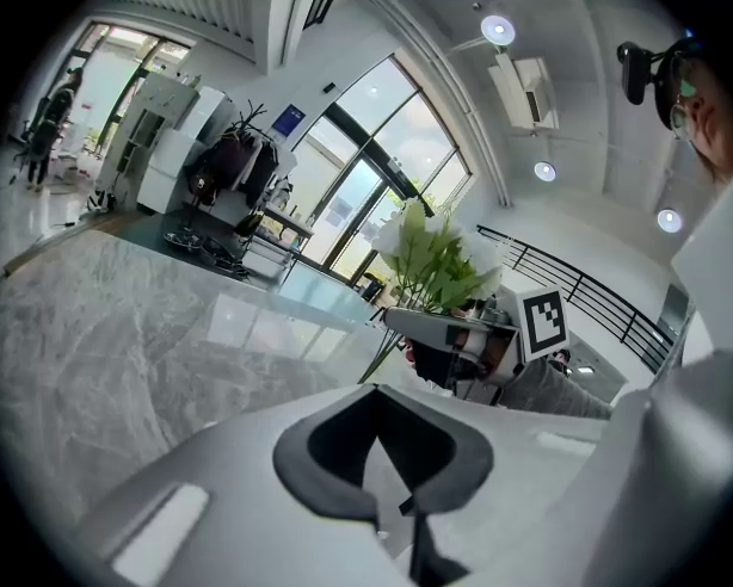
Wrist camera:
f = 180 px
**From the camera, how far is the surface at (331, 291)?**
Approx. 323.8 cm.

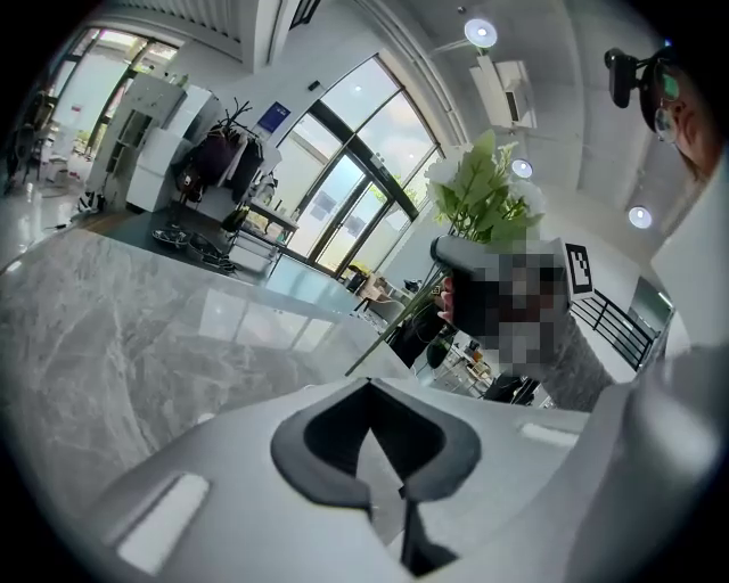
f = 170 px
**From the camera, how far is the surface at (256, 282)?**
Approx. 183.9 cm.

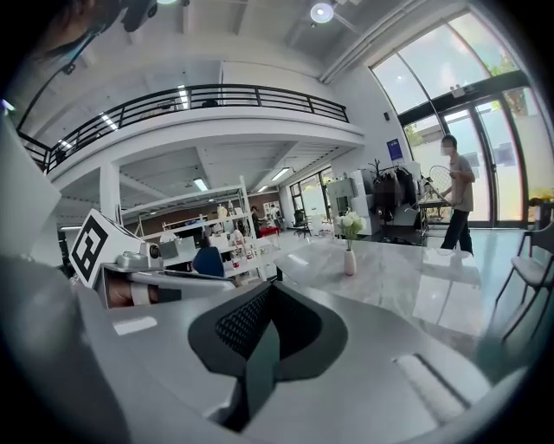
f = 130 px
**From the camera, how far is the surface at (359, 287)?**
Approx. 46.1 cm.

